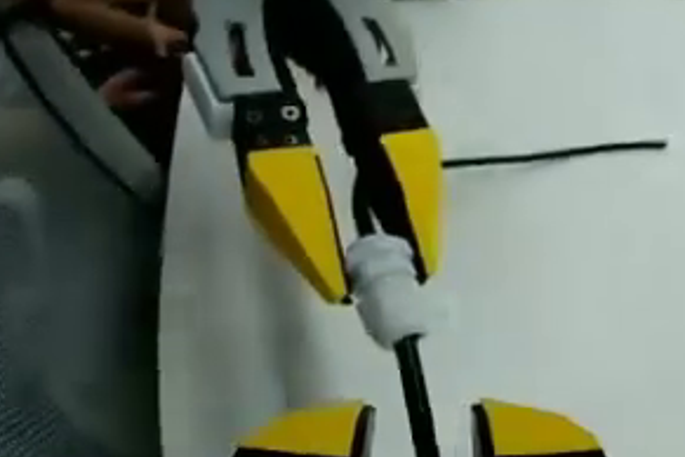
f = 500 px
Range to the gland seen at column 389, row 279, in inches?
approx. 5.4 inches
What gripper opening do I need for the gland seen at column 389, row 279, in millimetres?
approx. 20 millimetres
